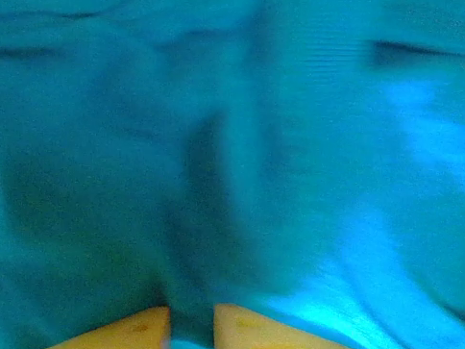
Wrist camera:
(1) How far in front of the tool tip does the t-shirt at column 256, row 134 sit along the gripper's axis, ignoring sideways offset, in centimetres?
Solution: 1.9
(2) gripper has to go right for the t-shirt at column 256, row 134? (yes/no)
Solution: yes
